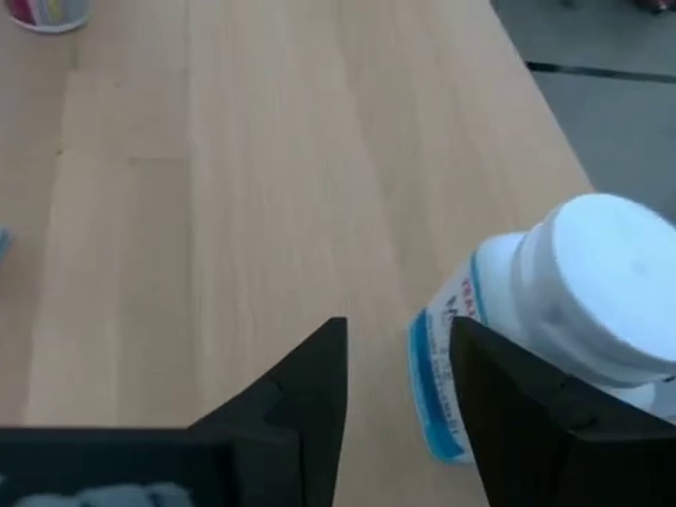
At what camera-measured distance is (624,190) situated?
1814 millimetres

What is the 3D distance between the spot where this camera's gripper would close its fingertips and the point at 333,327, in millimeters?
20

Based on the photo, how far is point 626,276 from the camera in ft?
0.28

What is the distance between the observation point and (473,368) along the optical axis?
0.286ft

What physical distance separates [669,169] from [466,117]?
7.362ft

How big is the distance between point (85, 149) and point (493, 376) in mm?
365

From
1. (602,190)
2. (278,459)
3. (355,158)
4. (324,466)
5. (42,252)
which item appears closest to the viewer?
(278,459)

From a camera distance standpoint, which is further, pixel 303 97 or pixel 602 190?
pixel 602 190

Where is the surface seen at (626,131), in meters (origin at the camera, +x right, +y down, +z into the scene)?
(1.331, -0.563, 2.051)

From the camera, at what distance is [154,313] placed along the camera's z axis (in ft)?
0.97

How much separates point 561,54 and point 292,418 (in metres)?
2.72

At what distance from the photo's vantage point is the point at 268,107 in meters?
0.21

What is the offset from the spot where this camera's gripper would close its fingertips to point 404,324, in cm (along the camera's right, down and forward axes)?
(1.0, 0.6, 5.6)

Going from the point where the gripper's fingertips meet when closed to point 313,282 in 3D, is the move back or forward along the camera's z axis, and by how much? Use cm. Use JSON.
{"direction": "forward", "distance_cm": 5.8}

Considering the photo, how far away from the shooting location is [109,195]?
1.102 feet

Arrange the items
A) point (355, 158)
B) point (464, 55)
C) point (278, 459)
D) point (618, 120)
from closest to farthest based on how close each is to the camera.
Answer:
1. point (278, 459)
2. point (355, 158)
3. point (464, 55)
4. point (618, 120)

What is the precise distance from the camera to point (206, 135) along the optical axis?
7.60 inches

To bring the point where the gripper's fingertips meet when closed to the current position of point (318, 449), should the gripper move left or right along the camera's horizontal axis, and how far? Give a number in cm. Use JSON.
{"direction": "left", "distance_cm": 1.7}

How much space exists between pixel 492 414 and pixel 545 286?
28 millimetres

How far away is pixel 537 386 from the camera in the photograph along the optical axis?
0.224 ft

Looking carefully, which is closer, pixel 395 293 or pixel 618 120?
pixel 395 293

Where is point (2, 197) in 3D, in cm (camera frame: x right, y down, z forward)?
(-23.0, -3.8, 31.8)

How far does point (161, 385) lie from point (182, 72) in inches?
11.22

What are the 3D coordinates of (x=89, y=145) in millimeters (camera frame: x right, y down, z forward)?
(-191, -83, 356)

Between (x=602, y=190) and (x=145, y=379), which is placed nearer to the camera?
(x=145, y=379)

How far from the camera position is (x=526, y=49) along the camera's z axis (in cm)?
223.8

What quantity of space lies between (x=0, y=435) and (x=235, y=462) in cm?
1.8
